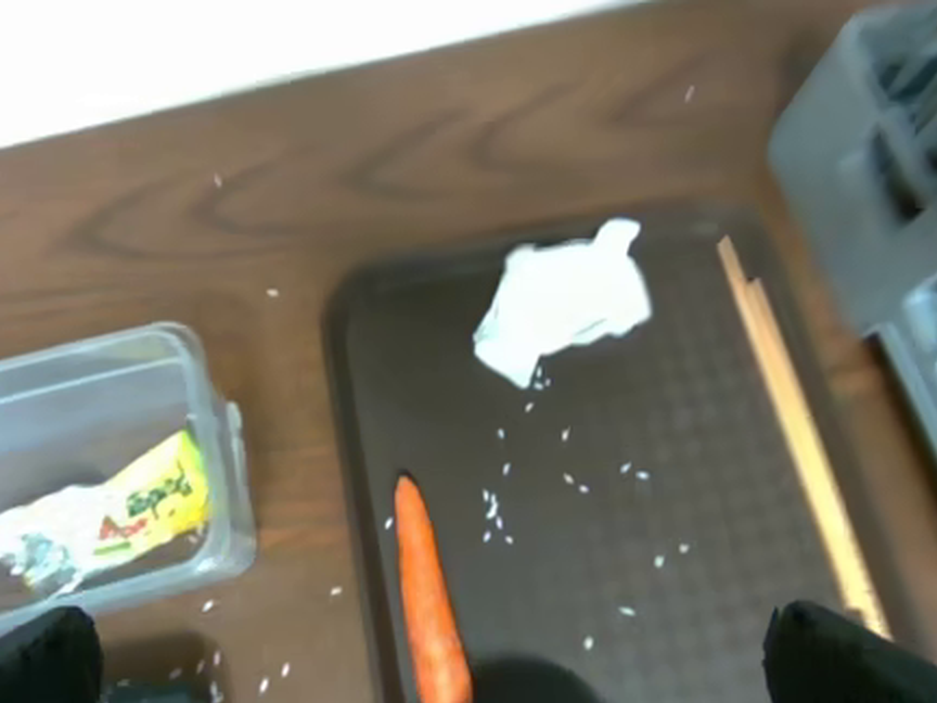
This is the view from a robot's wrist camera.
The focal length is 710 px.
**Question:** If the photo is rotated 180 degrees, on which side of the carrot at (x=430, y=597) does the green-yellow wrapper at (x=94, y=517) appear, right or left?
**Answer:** Right.

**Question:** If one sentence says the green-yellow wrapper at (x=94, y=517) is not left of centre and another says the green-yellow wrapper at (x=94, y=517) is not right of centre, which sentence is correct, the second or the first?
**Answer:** The second.

